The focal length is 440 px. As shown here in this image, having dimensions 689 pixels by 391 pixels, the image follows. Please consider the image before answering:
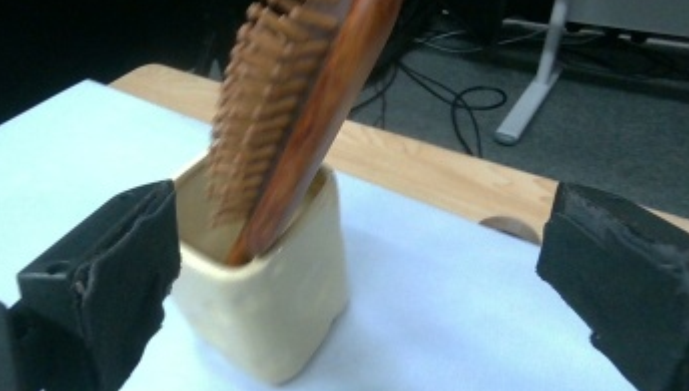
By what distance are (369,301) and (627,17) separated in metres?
1.482

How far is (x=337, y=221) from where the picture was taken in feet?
0.749

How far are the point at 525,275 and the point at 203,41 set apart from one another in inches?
55.73

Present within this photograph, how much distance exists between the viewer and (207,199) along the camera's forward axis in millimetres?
240

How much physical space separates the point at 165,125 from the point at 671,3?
4.806 ft

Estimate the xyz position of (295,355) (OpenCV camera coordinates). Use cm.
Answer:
(-2.7, 8.7, 23.9)

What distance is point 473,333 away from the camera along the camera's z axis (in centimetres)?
27.3

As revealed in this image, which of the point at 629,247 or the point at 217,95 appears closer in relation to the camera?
the point at 629,247

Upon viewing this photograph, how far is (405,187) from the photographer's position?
0.399 m

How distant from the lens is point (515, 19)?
68.10 inches

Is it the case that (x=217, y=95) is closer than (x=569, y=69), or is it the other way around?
(x=217, y=95)

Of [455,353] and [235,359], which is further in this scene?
[455,353]

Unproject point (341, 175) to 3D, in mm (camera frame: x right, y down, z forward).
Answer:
(-3, -18, 388)

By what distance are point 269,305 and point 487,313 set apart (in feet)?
0.499

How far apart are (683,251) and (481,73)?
70.86 inches

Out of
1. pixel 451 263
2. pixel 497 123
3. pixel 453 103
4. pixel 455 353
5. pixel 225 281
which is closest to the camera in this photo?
pixel 225 281

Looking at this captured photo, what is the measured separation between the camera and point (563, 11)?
1.402 meters

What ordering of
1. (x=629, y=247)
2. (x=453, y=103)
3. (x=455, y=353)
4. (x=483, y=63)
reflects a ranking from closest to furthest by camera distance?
(x=629, y=247) → (x=455, y=353) → (x=453, y=103) → (x=483, y=63)

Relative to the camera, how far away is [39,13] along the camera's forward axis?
0.990 m

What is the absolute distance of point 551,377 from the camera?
0.828 ft

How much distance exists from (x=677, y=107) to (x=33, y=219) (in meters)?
1.799

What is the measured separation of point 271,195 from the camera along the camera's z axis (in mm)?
154

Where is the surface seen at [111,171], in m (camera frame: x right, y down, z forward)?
(-0.229, -0.023, 0.410)
